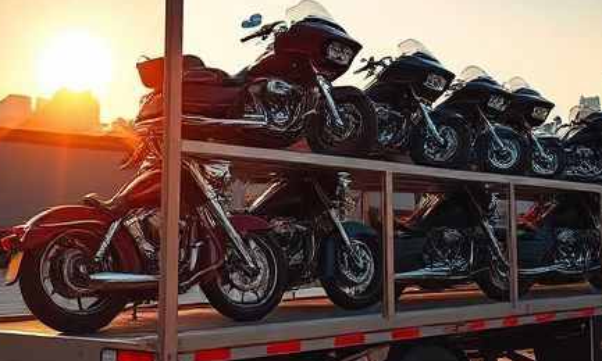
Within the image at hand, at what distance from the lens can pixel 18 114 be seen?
18.9 feet

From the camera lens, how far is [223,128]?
546 centimetres

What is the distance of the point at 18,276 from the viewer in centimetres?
499

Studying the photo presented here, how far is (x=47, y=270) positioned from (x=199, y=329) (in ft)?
3.44

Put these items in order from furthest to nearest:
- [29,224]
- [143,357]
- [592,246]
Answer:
[592,246], [29,224], [143,357]

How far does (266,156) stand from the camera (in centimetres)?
466

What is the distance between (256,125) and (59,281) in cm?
147

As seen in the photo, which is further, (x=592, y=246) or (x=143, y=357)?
(x=592, y=246)

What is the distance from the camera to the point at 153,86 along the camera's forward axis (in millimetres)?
5479

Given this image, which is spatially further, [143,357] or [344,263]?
[344,263]

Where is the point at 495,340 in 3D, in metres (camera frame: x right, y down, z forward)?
(1.41, 1.17, 6.43)

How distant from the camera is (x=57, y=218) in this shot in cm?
512

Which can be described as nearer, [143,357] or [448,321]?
[143,357]

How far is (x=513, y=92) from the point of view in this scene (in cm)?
828

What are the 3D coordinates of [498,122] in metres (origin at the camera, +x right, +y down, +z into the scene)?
(1.84, -0.54, 8.19)

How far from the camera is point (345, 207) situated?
603cm

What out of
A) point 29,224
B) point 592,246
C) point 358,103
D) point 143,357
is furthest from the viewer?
point 592,246

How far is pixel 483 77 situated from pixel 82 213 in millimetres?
4027

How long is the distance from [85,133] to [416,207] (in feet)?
8.87

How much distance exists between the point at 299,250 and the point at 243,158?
51.5 inches

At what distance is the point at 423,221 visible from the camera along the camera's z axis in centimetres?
697

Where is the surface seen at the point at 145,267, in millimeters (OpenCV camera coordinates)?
(-892, 499, 5267)

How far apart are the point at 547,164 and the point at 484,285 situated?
1.96 metres
